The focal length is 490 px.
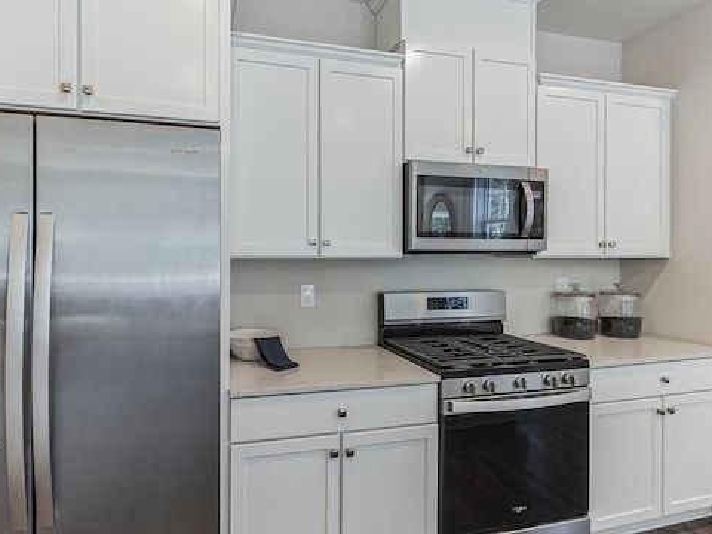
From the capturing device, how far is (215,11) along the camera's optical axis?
66.2 inches

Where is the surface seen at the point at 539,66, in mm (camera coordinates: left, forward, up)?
(-1083, 3061, 1200)

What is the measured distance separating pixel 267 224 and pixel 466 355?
103cm

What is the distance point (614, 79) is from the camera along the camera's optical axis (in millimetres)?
3294

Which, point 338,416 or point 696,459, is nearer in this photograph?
point 338,416

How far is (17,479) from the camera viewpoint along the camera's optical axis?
1.35 metres

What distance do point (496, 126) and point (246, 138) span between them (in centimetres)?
124

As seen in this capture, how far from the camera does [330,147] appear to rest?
2213 millimetres

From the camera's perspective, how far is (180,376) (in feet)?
5.11

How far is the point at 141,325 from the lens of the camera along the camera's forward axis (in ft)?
4.92

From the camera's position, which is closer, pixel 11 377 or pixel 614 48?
pixel 11 377

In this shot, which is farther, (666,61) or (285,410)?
(666,61)

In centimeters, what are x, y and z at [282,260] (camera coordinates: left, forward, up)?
(37, 246, 3)

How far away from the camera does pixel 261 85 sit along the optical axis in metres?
2.10

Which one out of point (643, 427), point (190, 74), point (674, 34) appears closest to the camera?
point (190, 74)

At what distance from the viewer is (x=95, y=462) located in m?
1.46

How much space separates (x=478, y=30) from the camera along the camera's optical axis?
246 centimetres

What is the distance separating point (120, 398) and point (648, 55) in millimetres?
3414

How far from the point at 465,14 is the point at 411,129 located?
641mm

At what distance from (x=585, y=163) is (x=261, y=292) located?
1.85m

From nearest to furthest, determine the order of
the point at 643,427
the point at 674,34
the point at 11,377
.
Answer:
the point at 11,377, the point at 643,427, the point at 674,34

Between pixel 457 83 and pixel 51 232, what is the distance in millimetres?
1887

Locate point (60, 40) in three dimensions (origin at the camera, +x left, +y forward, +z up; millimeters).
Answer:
(951, 1511, 727)
